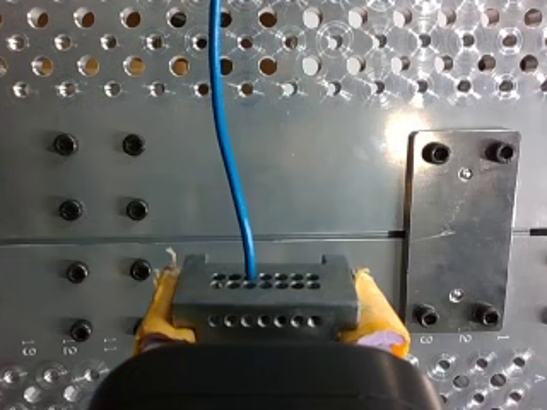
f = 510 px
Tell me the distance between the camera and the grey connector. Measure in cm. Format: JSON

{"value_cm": 11.5}

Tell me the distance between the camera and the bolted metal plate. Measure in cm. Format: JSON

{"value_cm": 24.9}

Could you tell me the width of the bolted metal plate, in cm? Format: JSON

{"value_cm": 5.1}

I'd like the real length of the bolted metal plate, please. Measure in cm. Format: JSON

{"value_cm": 10.0}

